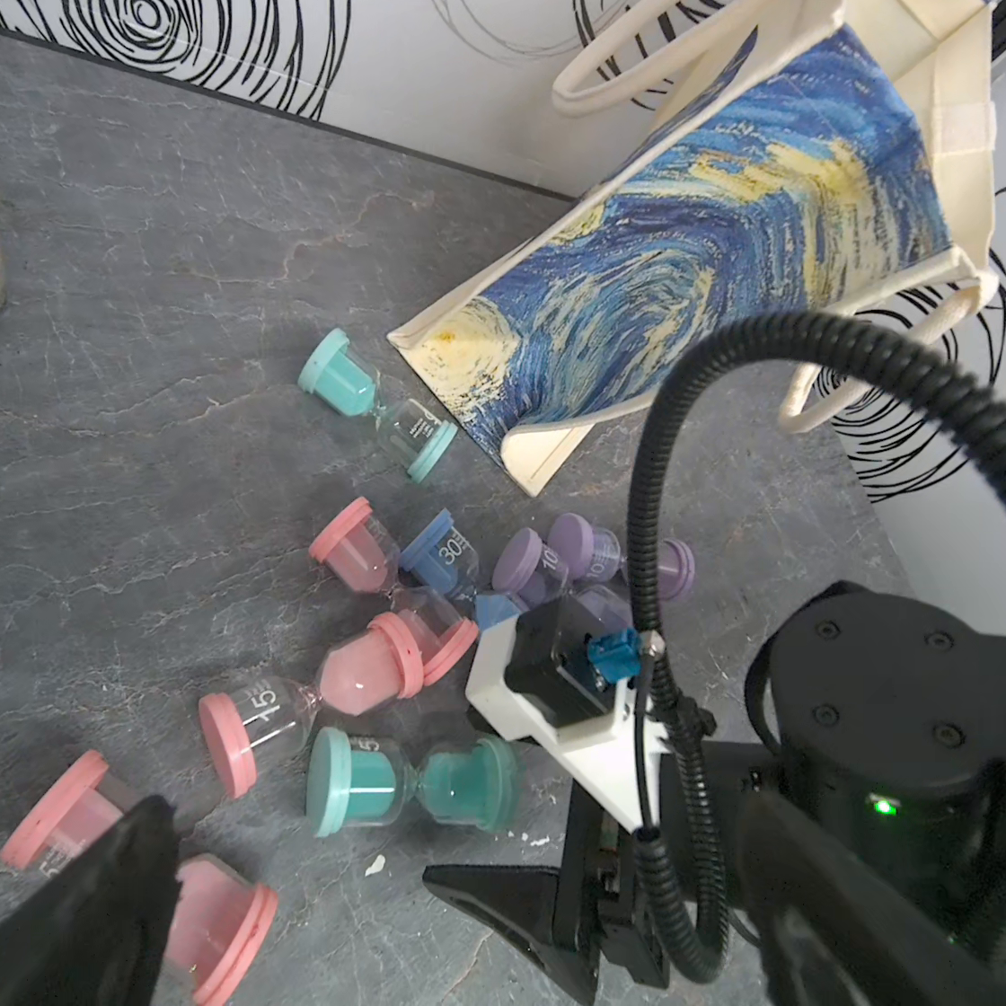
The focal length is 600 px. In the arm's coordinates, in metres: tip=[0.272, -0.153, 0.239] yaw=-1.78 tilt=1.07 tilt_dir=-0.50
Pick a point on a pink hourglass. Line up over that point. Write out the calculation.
Pink hourglass: pixel (198, 916)
Where the gripper would land: (215, 838)
Error right in the picture ~ -0.007 m
Error up in the picture ~ -0.026 m
Picture right, in the arm's axes = (cos(yaw), sin(yaw)) = (cos(-1.78), sin(-1.78)) = (-0.208, -0.978)
Picture up, in the arm's axes = (-sin(yaw), cos(yaw)) = (0.978, -0.208)
Move = error right * picture right + error up * picture up = -0.007 * (-0.208, -0.978) + (-0.026) * (0.978, -0.208) = (-0.024, 0.012) m
New position = tip + move = (0.272, -0.153) + (-0.024, 0.012) = (0.248, -0.141) m
Distance to move = sqrt((-0.024)**2 + 0.012**2) = 0.027 m
Lined up already (within 0.02 m)? 0.027 >= 0.02, so no
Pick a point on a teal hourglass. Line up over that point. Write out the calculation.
Teal hourglass: pixel (399, 781)
Where the gripper would land: (215, 838)
Error right in the picture ~ 0.077 m
Error up in the picture ~ 0.022 m
Picture right, in the arm's axes = (cos(yaw), sin(yaw)) = (cos(-1.78), sin(-1.78)) = (-0.208, -0.978)
Picture up, in the arm's axes = (-sin(yaw), cos(yaw)) = (0.978, -0.208)
Move = error right * picture right + error up * picture up = 0.077 * (-0.208, -0.978) + 0.022 * (0.978, -0.208) = (0.005, -0.080) m
New position = tip + move = (0.272, -0.153) + (0.005, -0.080) = (0.277, -0.233) m
Distance to move = sqrt(0.005**2 + (-0.080)**2) = 0.080 m
Lined up already (within 0.02 m)? 0.080 >= 0.02, so no
